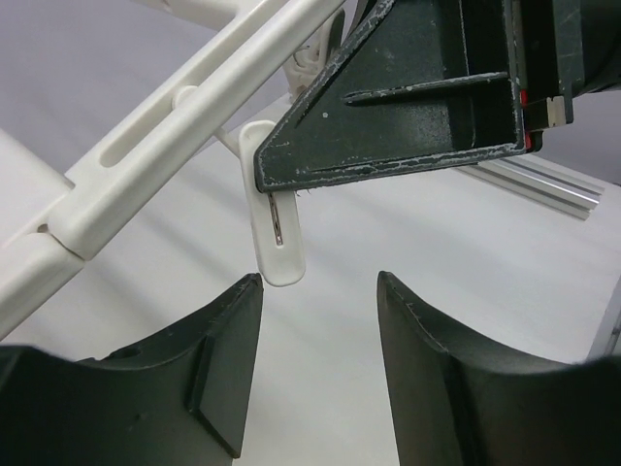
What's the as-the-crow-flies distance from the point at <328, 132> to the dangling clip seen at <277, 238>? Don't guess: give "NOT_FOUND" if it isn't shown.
~0.038 m

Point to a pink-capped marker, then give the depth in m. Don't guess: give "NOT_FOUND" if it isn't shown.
NOT_FOUND

